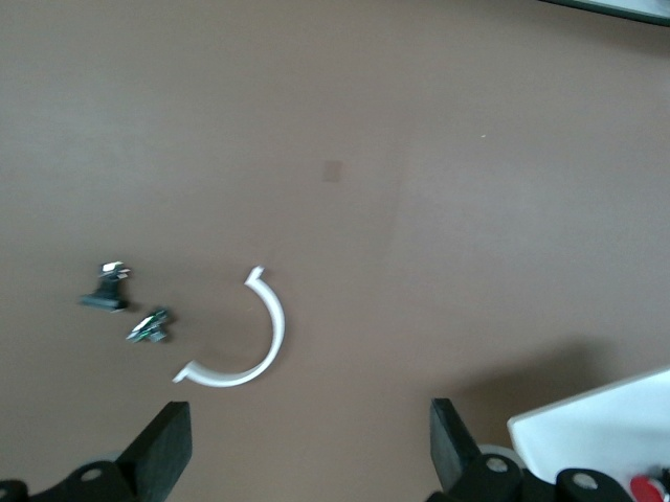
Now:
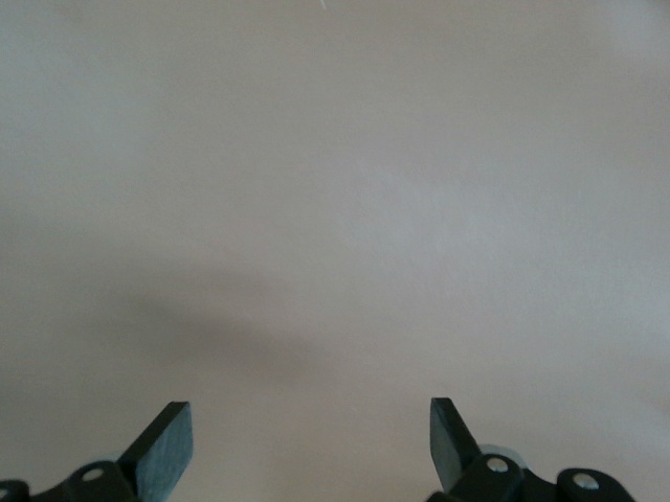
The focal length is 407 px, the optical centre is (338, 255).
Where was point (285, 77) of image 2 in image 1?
[467, 191]
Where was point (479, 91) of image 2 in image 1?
[601, 174]
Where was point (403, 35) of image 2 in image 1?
[543, 147]
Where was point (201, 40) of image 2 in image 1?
[411, 178]
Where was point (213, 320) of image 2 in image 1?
[440, 357]
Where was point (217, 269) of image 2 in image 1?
[439, 324]
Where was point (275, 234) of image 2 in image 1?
[474, 295]
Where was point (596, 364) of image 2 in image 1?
out of view
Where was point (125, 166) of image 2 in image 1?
[373, 267]
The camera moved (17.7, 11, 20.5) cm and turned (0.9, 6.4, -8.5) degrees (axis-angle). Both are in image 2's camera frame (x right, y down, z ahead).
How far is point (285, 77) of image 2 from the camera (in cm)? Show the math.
Match in image 1: (467, 191)
Lens distortion: small
Corrected for the turn = (467, 191) rotated by (-0.9, -6.4, 8.5) degrees = (426, 215)
Shift in x = 426 − 285 = 141 px
Pixels from centre = 426 − 338 = 88 px
Depth = (focal length × move right − pixels from centre × move ahead) / shift = (407 × 17.7 − 88 × 20.5) / 141 = (7203.9 − 1804) / 141 = 5399.9 / 141 = 38.3 cm
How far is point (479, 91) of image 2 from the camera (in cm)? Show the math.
Match in image 1: (601, 174)
Lens distortion: small
Corrected for the turn = (601, 174) rotated by (-0.9, -6.4, 8.5) degrees = (548, 219)
Shift in y = 219 − 91 = 128 px
Pixels from centre = 219 − 255 = -36 px
Depth = (focal length × move down − pixels from centre × move ahead) / shift = (407 × 11 − (-36) × 20.5) / 128 = (4477 − (-738)) / 128 = 5215 / 128 = 40.7 cm
